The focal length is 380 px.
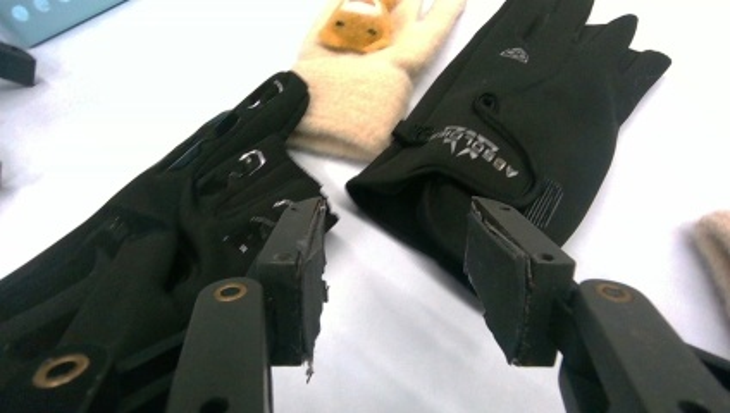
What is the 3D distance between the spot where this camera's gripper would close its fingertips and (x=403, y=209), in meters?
0.05

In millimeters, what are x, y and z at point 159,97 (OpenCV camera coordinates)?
(-129, -69, 234)

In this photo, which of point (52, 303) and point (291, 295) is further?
point (52, 303)

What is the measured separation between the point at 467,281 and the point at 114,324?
0.401ft

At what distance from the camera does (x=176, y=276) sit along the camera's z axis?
0.493 ft

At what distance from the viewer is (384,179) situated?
0.507 feet

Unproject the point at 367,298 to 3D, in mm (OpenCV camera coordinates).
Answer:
(1, 38, 153)

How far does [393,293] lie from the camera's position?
0.503ft

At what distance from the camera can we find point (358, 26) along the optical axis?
0.692 feet

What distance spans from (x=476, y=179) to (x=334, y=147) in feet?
0.24

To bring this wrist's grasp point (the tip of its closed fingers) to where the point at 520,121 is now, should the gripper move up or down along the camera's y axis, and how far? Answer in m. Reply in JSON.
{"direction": "up", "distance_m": 0.044}

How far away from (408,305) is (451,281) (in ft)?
0.07

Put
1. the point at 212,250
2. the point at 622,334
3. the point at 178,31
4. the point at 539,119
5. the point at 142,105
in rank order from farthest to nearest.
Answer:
the point at 178,31 → the point at 142,105 → the point at 539,119 → the point at 212,250 → the point at 622,334

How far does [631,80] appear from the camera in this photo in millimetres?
196

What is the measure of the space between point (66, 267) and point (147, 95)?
0.12m

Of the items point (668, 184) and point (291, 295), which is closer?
point (291, 295)

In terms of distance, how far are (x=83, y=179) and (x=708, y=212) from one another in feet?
1.01

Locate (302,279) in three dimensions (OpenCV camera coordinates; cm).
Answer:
(-1.2, 1.4, 7.2)

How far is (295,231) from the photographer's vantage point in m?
0.08

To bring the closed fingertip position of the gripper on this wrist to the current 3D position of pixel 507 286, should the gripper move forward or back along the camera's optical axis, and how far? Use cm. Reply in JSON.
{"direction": "back", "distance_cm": 3.3}

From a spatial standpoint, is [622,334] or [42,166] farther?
[42,166]

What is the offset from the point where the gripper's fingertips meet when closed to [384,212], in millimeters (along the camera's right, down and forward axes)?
(0, -4, 51)

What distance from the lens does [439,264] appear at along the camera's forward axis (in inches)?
6.23

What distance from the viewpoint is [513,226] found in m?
0.09

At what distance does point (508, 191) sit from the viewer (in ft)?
0.48

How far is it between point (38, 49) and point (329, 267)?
0.29 metres

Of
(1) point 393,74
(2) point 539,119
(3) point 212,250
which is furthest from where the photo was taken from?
(1) point 393,74
